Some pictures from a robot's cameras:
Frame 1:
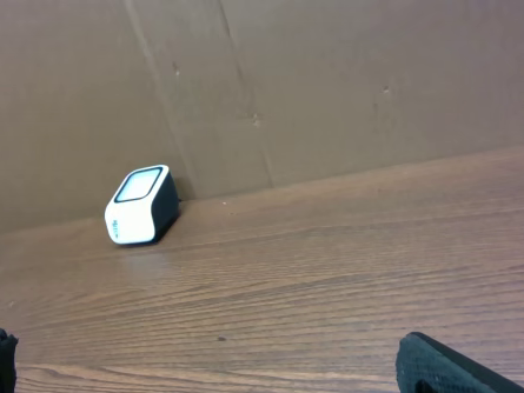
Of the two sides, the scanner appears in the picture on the left.
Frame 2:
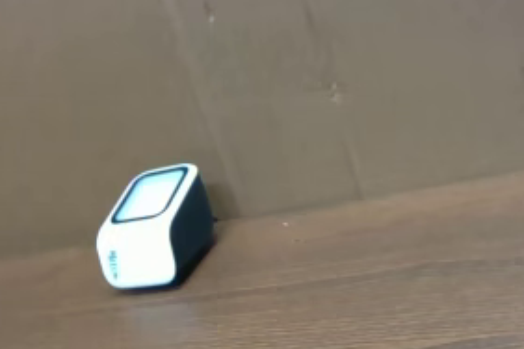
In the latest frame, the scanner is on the left.
